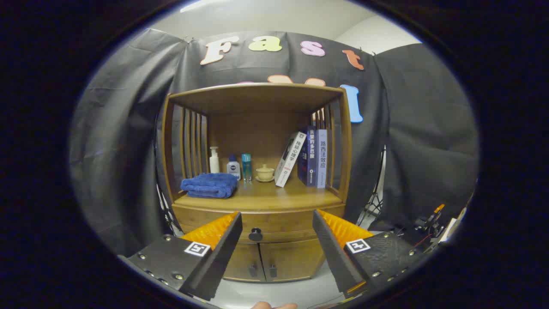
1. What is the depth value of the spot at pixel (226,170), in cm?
68.3 centimetres, roughly.
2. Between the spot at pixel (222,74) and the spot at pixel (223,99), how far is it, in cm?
Around 44.6 centimetres.
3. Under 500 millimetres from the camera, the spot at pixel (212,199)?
Yes.
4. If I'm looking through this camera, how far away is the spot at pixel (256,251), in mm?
I'd say 363 millimetres.
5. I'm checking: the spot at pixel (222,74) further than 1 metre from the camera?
No.
